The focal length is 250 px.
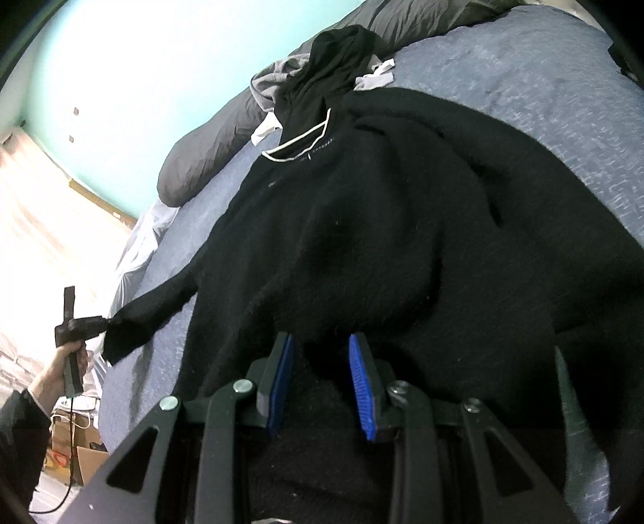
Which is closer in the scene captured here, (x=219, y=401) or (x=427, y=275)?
(x=219, y=401)

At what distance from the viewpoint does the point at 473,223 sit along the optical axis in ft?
0.406

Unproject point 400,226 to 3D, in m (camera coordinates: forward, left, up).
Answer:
(0.154, -0.053, 0.032)

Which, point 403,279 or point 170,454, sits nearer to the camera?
point 170,454

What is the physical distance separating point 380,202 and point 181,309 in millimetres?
381

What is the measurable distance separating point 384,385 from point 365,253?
0.300 feet

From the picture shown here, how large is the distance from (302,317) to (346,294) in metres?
0.030

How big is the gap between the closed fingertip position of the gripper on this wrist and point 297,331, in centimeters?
2.2

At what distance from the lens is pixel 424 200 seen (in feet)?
0.503

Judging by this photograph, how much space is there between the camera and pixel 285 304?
0.150 metres

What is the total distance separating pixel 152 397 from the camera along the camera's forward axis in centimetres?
32.6

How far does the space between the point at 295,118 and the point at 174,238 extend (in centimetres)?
62.1

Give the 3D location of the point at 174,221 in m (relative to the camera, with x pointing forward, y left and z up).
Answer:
(1.049, 0.720, 0.268)

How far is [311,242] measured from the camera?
0.159 m

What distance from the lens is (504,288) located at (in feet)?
0.338

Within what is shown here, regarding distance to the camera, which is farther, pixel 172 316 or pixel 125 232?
pixel 125 232

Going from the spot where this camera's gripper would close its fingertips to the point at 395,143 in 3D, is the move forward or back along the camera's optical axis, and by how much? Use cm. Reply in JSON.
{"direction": "forward", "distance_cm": 4.9}

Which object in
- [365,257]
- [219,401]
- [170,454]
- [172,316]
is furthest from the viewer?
[172,316]

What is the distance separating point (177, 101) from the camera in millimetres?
856

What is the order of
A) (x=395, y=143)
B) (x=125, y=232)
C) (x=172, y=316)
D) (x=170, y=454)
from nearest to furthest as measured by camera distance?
(x=170, y=454), (x=395, y=143), (x=172, y=316), (x=125, y=232)

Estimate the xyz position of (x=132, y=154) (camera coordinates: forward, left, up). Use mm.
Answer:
(1068, 1176, 762)

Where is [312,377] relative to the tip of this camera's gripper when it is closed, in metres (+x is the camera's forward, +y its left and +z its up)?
(0.007, 0.005, -0.023)

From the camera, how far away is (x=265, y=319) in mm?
150

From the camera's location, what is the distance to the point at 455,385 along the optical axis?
10.2 centimetres

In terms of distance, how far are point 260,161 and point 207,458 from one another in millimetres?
471

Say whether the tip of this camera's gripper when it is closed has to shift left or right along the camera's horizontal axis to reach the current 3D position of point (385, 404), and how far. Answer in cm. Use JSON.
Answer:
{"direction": "right", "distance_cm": 2.0}

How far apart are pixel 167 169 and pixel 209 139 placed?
0.317 metres
